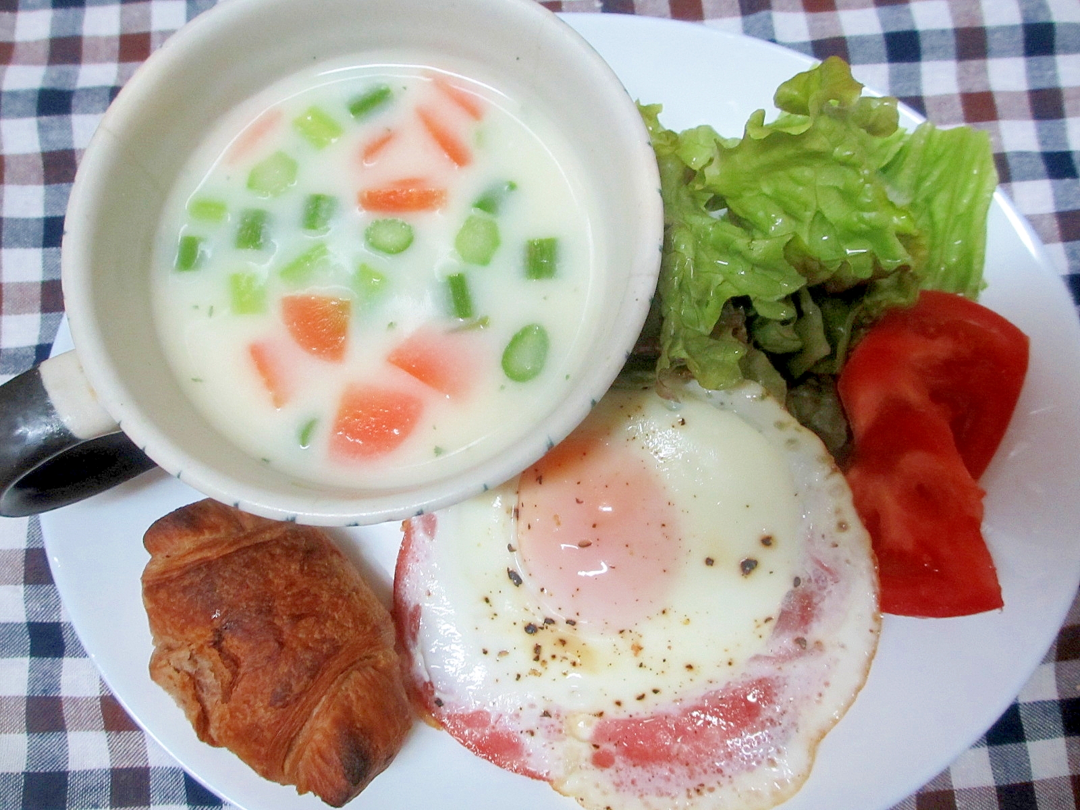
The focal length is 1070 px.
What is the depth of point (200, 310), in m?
0.19
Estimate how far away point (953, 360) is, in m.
0.22
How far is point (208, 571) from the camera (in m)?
0.21
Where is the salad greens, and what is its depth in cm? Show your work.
Pixel: (809, 232)
Endpoints: (660, 336), (968, 129)
Size in the image = sqrt((968 - 660)**2 + (336 - 129)**2) = 371 px
Physical size ~ 7.5 cm
Distance = focal length * physical size / size in the image = 1070 * 7.5 / 371 = 21.6 cm
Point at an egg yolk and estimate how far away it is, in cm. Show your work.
Pixel: (597, 532)
Endpoints: (570, 437), (626, 628)
Size in the image = sqrt((626 - 570)**2 + (628 - 437)**2) = 199 px
Physical size ~ 4.3 cm
Distance = focal length * physical size / size in the image = 1070 * 4.3 / 199 = 23.1 cm
